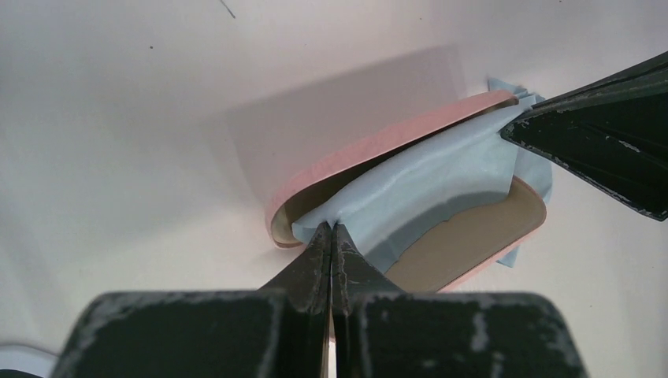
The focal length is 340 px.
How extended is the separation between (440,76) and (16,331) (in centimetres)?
26.7

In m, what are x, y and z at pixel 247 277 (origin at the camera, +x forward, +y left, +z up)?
(0.188, 0.049, -0.047)

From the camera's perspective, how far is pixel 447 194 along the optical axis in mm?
199

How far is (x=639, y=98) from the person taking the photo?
0.141 meters

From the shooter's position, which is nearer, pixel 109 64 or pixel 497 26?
pixel 109 64

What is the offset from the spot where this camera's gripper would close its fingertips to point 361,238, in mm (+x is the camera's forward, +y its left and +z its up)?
(19, -15, -6)

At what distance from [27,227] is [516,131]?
9.61 inches

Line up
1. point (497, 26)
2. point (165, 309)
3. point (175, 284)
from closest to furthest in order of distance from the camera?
1. point (165, 309)
2. point (175, 284)
3. point (497, 26)

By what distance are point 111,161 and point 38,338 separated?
87mm

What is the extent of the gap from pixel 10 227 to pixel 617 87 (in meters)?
0.274

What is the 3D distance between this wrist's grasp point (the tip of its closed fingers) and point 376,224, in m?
0.032

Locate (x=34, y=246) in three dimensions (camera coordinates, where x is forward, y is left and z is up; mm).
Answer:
(152, 137, -25)

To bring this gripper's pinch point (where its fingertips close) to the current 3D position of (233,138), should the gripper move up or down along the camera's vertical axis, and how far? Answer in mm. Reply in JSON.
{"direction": "up", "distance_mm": 46}

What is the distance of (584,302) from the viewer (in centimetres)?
29.9

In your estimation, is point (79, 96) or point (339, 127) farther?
point (339, 127)

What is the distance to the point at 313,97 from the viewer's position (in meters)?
0.197

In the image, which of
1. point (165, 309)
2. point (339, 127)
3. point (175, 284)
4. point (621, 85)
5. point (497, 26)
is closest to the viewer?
point (165, 309)

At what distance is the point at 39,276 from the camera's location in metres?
0.153

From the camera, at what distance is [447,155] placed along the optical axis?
18.0 centimetres

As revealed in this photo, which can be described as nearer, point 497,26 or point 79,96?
point 79,96

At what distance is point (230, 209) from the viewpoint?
0.183m

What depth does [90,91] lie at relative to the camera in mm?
157

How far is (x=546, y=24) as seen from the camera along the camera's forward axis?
263mm

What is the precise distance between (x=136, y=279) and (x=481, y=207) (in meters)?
0.197

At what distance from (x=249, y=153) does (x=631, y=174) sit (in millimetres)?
189

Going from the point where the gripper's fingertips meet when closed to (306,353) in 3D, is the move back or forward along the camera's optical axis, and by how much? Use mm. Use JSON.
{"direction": "back", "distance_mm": 94}

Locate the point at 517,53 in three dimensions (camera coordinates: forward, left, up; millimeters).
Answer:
(253, -136, 104)
